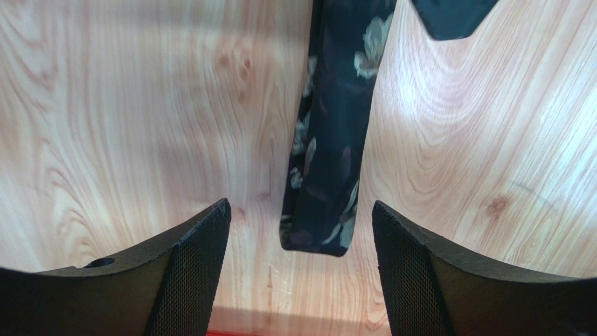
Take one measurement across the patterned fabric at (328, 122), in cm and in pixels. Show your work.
Real span ≈ 3.5 cm
Opposite edges: (297, 118), (366, 128)
Span in pixels = sqrt((366 - 297)^2 + (128 - 118)^2) = 70 px
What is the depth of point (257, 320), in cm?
23.7
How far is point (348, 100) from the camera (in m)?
0.134
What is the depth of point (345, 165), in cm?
14.2
